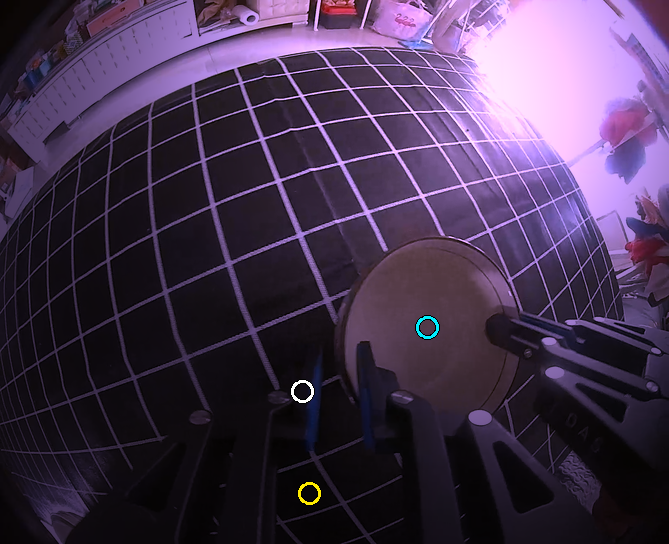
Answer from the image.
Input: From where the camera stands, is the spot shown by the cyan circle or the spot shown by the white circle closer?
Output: The spot shown by the white circle.
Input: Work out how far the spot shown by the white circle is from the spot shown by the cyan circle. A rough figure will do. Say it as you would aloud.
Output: Eight centimetres.
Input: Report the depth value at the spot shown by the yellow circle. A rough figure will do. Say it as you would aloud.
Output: Thirteen centimetres.
